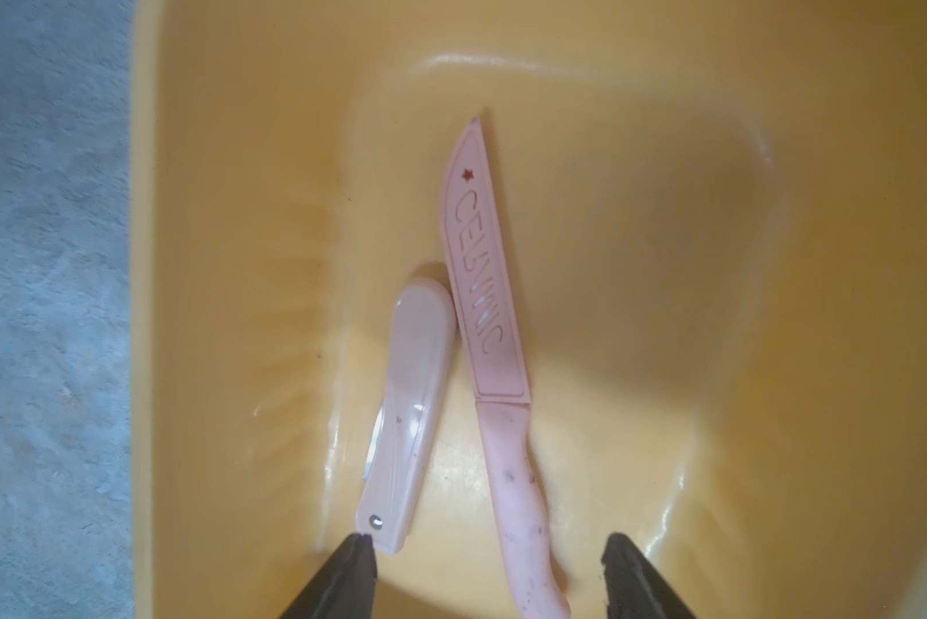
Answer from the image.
Prompt: How much does the wrist need to advance for the fingertips to be even with the glossy salmon-pink knife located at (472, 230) (centimeters)?
Response: 6.8

Prompt: Estimate the sideways and vertical offset of the glossy salmon-pink knife from the gripper's line of sight. Give it in centimeters. Use signs: + is right and up.
Response: (-0.6, 5.6)

